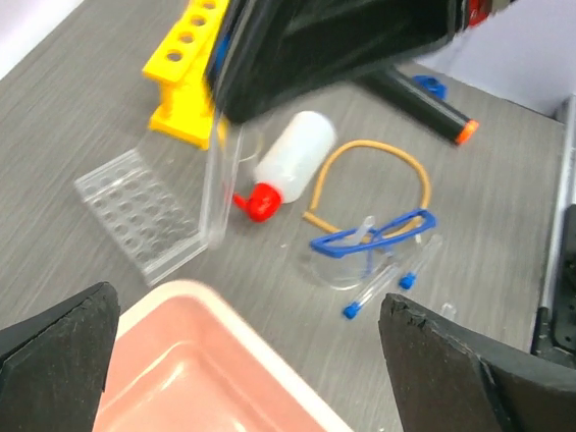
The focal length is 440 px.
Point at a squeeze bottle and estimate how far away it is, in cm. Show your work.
Location: (297, 153)
Edges: (267, 151), (308, 183)
Span in the image = √((308 - 267)² + (183 - 151)²) = 52 px
Real span ≈ 5.8 cm
Distance = focal length · real span / span in the image = 440 · 5.8 / 52 = 49.1 cm
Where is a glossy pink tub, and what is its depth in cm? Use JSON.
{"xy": [213, 420], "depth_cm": 40.4}
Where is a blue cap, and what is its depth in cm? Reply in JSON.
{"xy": [351, 310], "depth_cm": 46.2}
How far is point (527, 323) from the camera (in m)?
0.49
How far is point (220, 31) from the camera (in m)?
0.15
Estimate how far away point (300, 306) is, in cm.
46.7
